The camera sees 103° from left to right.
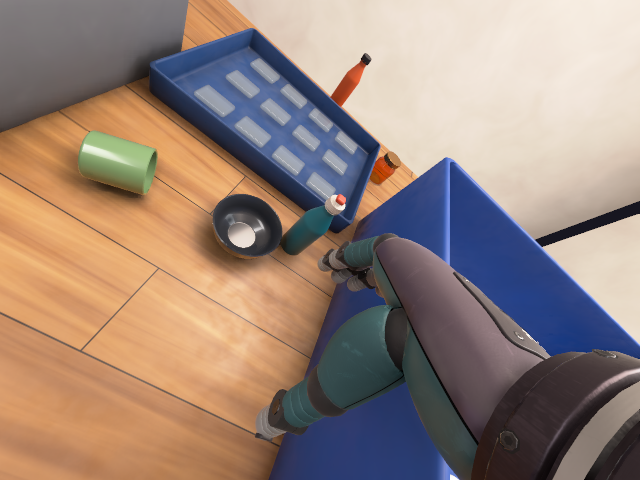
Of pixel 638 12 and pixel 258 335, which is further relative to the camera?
pixel 638 12

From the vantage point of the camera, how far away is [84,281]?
336mm

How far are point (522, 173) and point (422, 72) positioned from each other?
1.28m

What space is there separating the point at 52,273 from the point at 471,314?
0.46 metres

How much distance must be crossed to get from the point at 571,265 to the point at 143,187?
2777 mm

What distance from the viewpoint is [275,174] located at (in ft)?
1.81

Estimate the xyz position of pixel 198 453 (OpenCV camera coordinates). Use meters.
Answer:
(-0.154, 0.270, 0.325)

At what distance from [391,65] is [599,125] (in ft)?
5.28

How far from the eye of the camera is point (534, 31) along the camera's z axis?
5.535 ft

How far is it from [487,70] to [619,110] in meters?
0.95

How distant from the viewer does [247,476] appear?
34.2 cm

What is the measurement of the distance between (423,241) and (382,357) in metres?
0.33

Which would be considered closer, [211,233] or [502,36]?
[211,233]

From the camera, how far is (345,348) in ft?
0.32

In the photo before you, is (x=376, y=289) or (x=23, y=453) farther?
(x=23, y=453)

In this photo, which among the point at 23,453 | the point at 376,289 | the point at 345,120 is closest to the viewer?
the point at 376,289

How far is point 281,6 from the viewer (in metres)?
2.03

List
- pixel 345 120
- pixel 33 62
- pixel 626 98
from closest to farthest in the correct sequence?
pixel 33 62
pixel 345 120
pixel 626 98

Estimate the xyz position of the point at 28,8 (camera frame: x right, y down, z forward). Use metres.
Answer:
(-0.333, -0.264, 0.293)

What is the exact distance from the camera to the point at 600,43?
5.351 feet

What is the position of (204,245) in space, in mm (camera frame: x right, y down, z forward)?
(-199, 9, 443)

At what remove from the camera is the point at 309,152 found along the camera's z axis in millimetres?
700

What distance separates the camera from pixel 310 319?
0.49 metres
